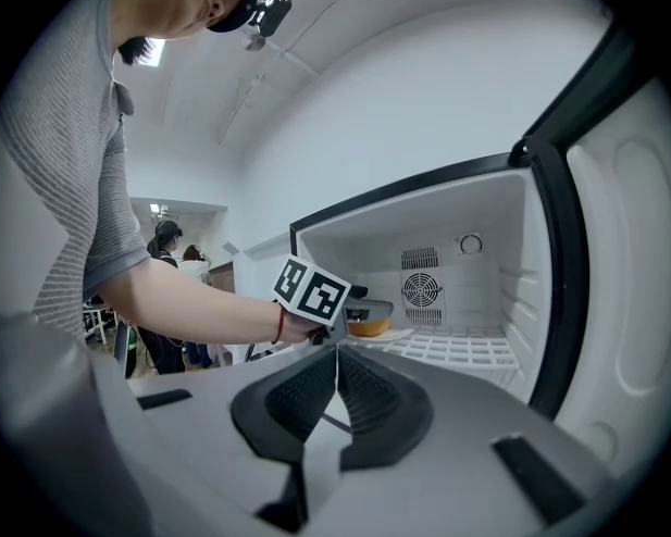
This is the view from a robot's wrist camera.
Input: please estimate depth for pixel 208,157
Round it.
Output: 1.8 metres
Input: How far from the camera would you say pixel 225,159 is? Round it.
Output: 2.1 metres
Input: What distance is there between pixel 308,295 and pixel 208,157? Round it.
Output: 3.1 metres
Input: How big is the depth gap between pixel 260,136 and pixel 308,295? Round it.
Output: 1.7 metres
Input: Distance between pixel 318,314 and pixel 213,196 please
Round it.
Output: 2.7 metres
